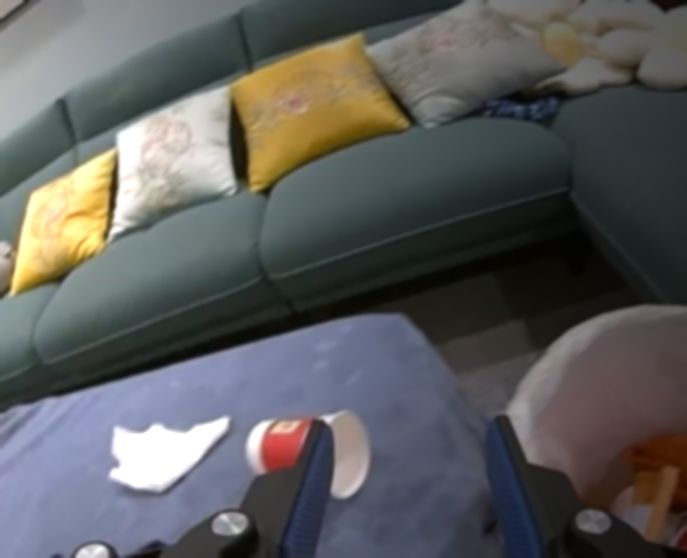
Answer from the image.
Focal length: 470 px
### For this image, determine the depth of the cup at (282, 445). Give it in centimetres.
36.0

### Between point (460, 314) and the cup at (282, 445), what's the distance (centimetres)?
88.4

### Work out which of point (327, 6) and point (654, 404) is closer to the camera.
point (654, 404)

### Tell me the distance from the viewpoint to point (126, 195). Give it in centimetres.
128.5

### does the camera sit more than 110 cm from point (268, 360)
Nope

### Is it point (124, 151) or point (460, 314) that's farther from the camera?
point (124, 151)

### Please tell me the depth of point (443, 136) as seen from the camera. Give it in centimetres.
105.6

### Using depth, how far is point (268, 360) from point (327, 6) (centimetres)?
126.3

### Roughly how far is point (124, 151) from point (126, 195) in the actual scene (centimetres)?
18.4

